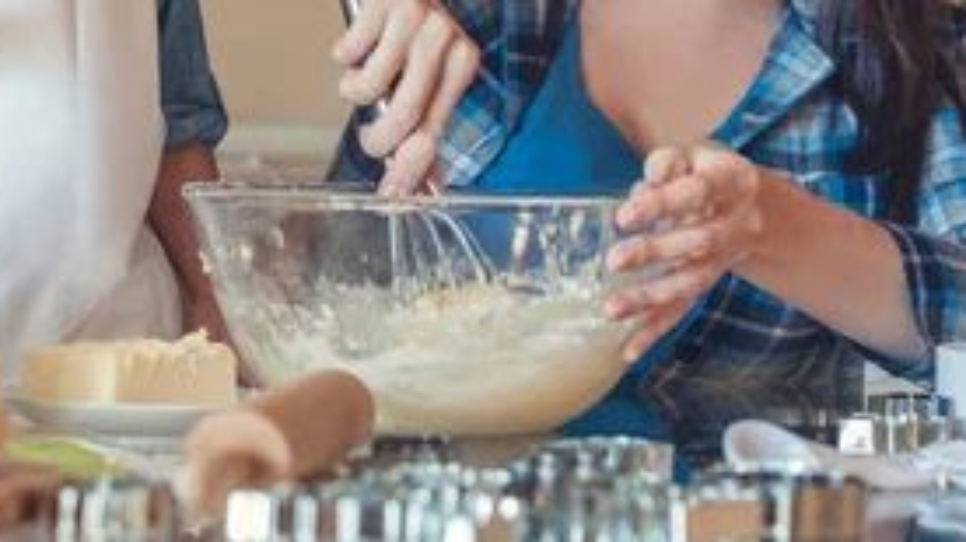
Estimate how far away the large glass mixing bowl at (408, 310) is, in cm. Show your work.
Endpoints: (218, 307), (629, 326)
Real size ≈ 16.5 cm
Size in pixels = √((629 − 218)² + (326 − 307)²) = 411 px
Focal length ≈ 2630 px
Depth = focal length × real size ÷ size in pixels = 2630 × 16.5 ÷ 411 = 105.6 cm
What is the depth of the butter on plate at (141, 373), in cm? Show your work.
Endpoints: (19, 369), (236, 369)
Real size ≈ 8.2 cm
Size in pixels = 236 − 19 = 217 px
Depth = focal length × real size ÷ size in pixels = 2630 × 8.2 ÷ 217 = 99.4 cm
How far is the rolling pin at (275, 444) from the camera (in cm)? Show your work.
Endpoints: (176, 479), (374, 400)
Real size ≈ 6.5 cm
Size in pixels = √((374 − 176)² + (479 − 400)²) = 213 px
Depth = focal length × real size ÷ size in pixels = 2630 × 6.5 ÷ 213 = 80.3 cm
